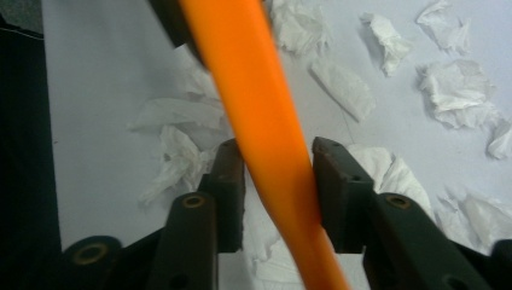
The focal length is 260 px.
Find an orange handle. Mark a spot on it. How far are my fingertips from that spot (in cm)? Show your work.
Where the fingertips would meet: at (276, 160), depth ≈ 11.2 cm
Orange handle: at (228, 23), depth ≈ 7.4 cm
Ahead = object depth − fingertip depth = 7.4 − 11.2 = -3.8 cm
Right of the fingertips ≈ -1.6 cm
Down from the fingertips ≈ -4.1 cm
Distance = √(ahead² + right² + down²) = √((-3.8)² + (-1.6)² + (-4.1)²) = 5.8 cm
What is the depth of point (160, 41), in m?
0.20
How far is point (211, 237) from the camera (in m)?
0.06
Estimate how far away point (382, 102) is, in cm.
21.1
